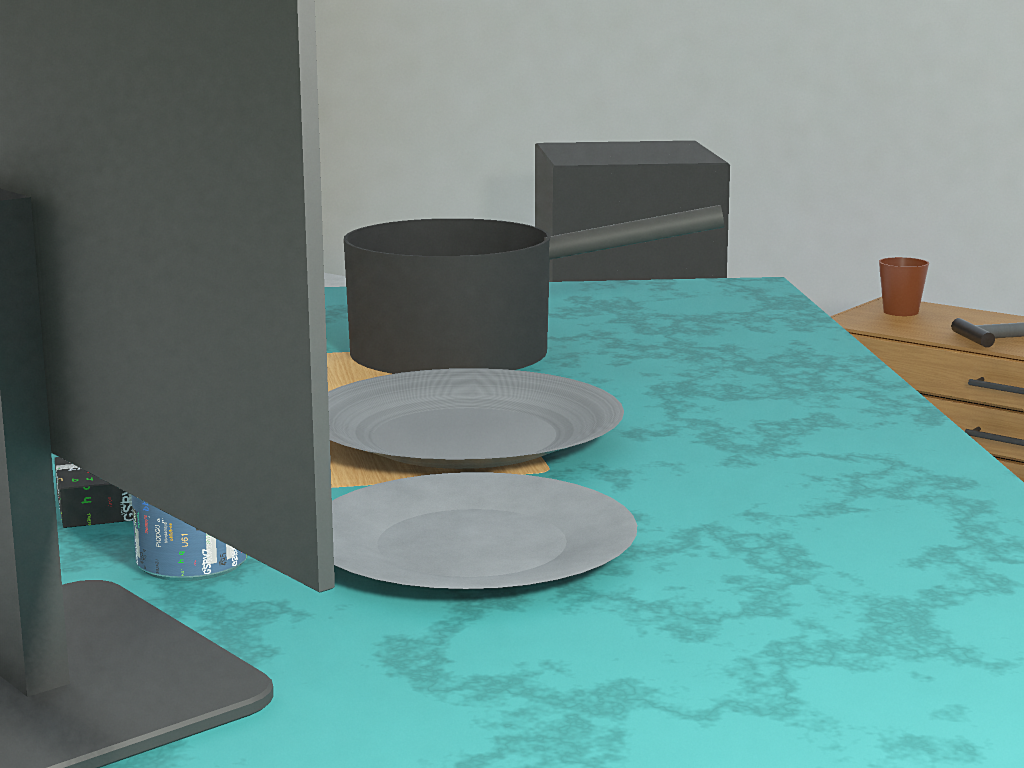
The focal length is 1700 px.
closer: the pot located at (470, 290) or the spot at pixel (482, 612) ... the spot at pixel (482, 612)
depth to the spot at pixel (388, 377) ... 1.5 m
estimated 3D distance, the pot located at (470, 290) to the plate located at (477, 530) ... 0.4 m
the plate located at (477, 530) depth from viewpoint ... 1.2 m
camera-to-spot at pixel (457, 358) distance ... 1.6 m
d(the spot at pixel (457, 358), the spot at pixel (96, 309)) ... 0.8 m
